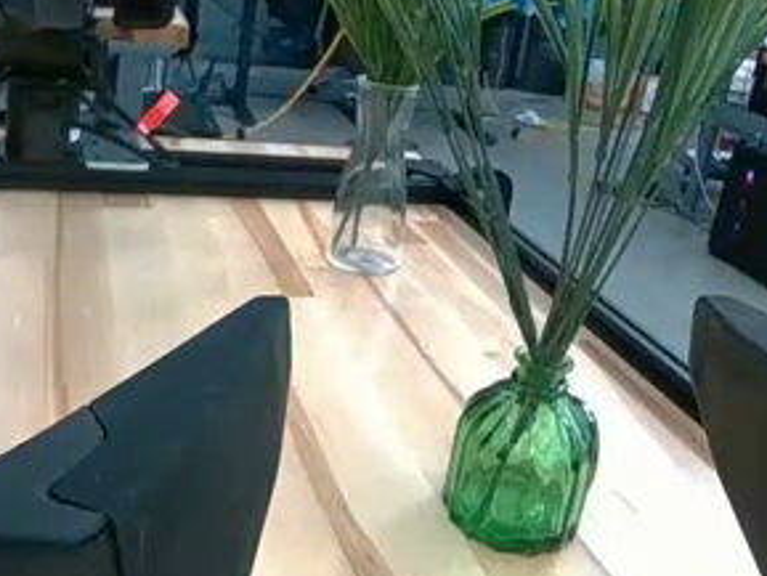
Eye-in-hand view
Suppose the photo fades out column by column, beginning on the right. Is the green vase gone before the middle of the picture? yes
Suppose the green vase gets flicked horizontally so it leaves the picture as soon as possible. Does it go left or right? right
